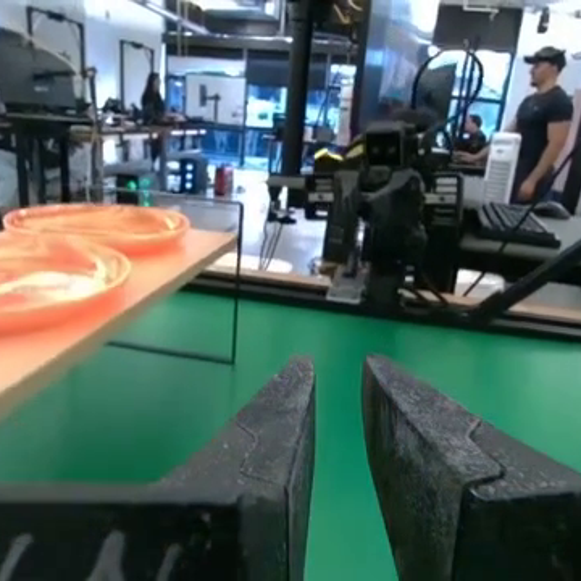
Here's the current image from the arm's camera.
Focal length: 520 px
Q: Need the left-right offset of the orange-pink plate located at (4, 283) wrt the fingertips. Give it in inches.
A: left: 8.0
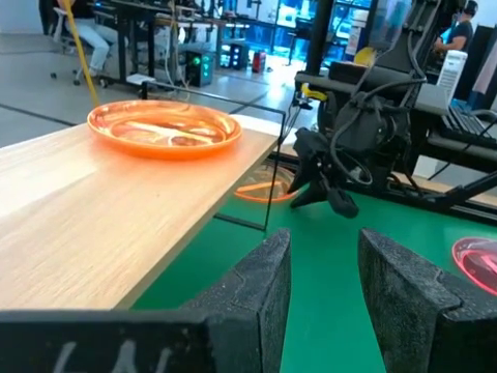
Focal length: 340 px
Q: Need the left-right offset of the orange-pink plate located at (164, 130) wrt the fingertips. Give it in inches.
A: left: 6.2
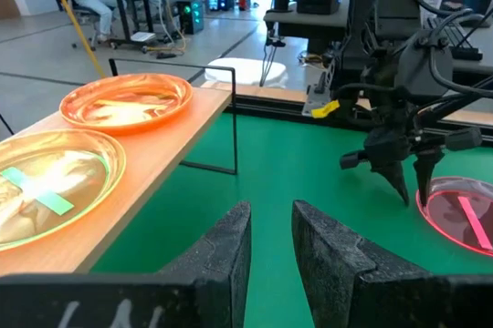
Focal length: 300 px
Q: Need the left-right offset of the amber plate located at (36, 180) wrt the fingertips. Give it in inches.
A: left: 7.8
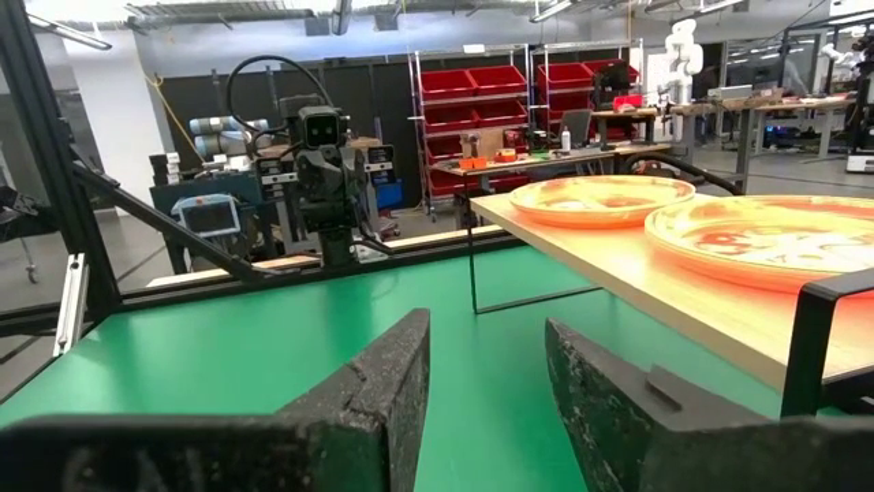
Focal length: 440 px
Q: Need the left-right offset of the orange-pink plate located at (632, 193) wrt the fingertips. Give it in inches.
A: right: 6.5
